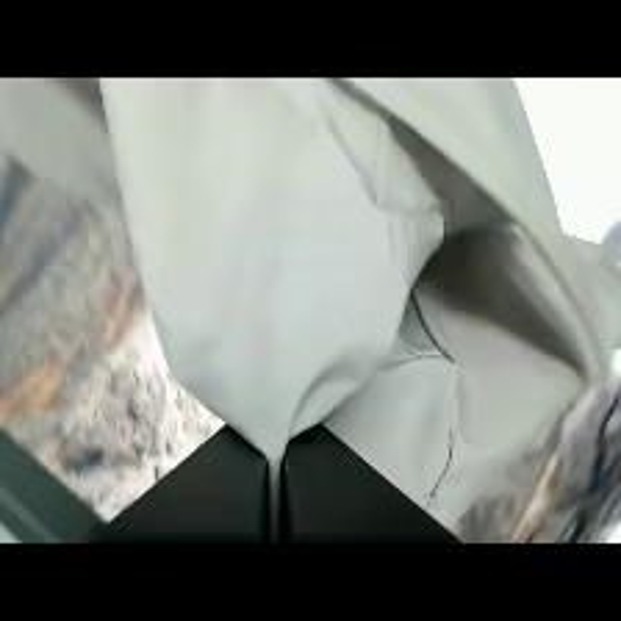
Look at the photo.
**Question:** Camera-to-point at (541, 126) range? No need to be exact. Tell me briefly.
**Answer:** Approximately 0.52 m.

